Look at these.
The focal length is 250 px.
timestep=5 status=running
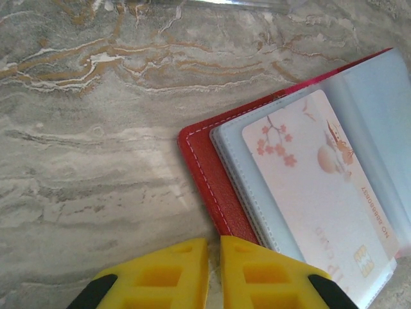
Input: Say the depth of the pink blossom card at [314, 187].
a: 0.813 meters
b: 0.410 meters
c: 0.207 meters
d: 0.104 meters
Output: d: 0.104 meters
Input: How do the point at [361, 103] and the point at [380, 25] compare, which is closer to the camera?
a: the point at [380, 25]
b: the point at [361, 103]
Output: b: the point at [361, 103]
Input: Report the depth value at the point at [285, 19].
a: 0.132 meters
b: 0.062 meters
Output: a: 0.132 meters
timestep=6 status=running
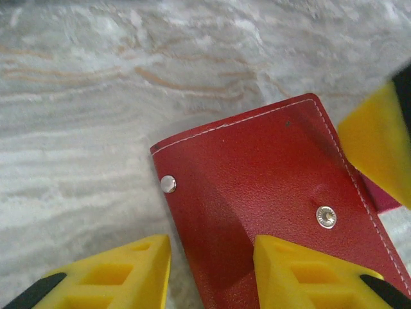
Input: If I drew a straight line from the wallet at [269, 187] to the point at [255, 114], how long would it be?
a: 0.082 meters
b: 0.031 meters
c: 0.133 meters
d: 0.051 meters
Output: b: 0.031 meters
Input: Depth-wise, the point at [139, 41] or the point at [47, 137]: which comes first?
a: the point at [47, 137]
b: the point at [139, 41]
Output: a: the point at [47, 137]
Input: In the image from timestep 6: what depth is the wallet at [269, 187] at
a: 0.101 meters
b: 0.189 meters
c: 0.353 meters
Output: a: 0.101 meters
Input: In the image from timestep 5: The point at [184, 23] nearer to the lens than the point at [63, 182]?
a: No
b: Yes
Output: a: No
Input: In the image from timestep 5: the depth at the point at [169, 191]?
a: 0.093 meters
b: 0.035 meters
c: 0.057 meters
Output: a: 0.093 meters
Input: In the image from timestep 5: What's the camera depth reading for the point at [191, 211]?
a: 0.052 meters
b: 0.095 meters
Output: b: 0.095 meters
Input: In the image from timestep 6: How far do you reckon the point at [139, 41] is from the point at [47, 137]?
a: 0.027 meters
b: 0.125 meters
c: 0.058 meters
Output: c: 0.058 meters
